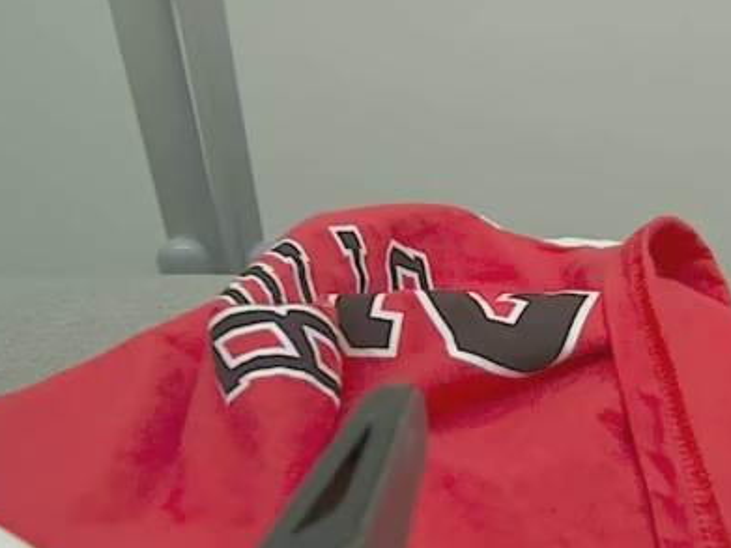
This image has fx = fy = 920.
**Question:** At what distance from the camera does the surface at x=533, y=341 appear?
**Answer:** Roughly 0.257 m.

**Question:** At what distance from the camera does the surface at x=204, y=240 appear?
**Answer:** Roughly 0.764 m.

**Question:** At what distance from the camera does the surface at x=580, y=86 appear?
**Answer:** Roughly 0.654 m.

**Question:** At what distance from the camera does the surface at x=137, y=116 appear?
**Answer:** Roughly 0.725 m.

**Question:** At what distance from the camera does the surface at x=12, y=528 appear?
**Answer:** Roughly 0.215 m.

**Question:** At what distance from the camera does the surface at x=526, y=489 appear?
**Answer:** Roughly 0.217 m.

